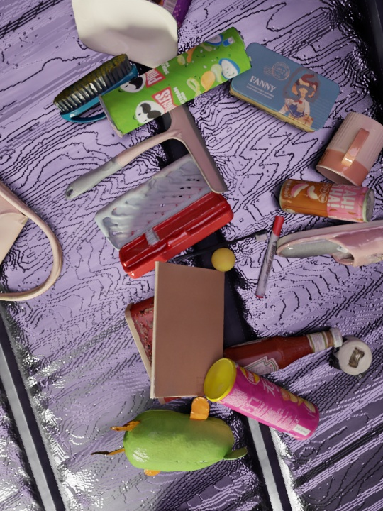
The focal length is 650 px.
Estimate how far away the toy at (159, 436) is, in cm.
108.2
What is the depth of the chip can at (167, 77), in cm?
99.9
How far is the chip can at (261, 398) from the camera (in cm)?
108.3
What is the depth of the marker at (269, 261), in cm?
112.0
